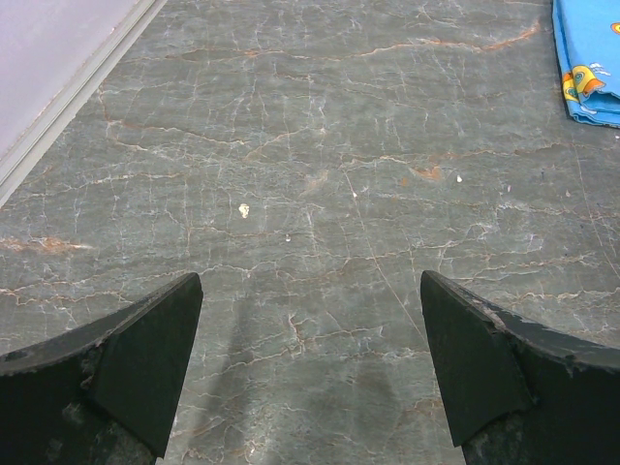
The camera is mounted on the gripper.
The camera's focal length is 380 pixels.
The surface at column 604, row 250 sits 22.9cm from the camera.
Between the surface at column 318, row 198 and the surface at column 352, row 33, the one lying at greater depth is the surface at column 352, row 33.
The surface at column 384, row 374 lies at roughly 19.0cm from the camera.
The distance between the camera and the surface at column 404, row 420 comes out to 17.9cm.
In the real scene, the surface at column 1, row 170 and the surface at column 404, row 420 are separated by 29.4cm, point to point.
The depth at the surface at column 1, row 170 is 25.0cm.
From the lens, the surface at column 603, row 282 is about 21.8cm away.
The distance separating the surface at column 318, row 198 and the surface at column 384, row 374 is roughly 11.3cm.
